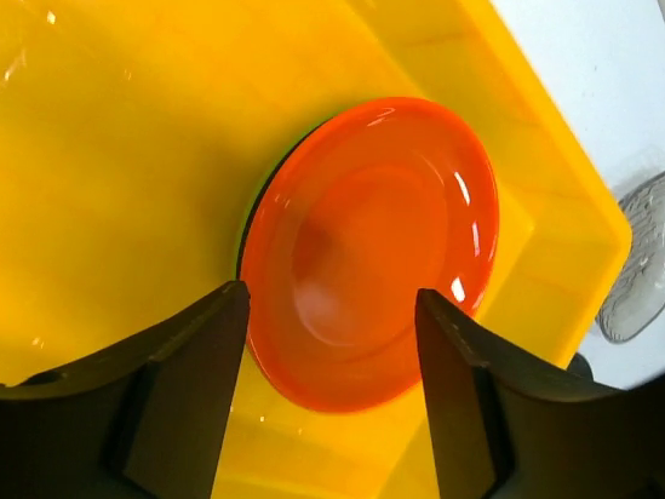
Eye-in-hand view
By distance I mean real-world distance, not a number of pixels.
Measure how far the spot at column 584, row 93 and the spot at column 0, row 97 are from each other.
~0.327m
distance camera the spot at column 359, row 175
~0.210m
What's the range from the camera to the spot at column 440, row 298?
~0.128m
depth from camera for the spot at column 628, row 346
~0.456m
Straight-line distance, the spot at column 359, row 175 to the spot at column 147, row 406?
~0.148m
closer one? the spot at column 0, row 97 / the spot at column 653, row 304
The spot at column 0, row 97
